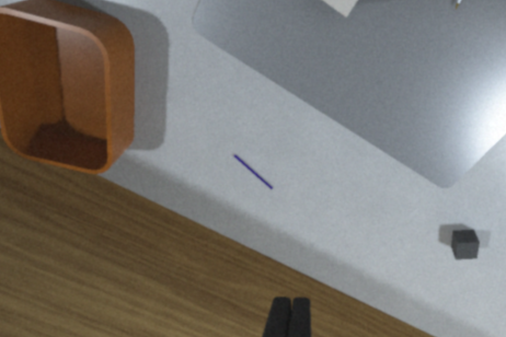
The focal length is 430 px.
Input: What is the projected distance from the fingertips to the cube located at (x=464, y=244) along the approach direction? Tell me briefly.
Output: 13.1 inches from the fingertips.
Input: how far left-right is the cube located at (x=464, y=244) relative to the hand
Tell me briefly.
Output: It's 7.3 inches right.
Input: How far do the fingertips need to slide left or right to match up with the driver bit? Tell me briefly.
Output: I'd say 3.2 inches left.
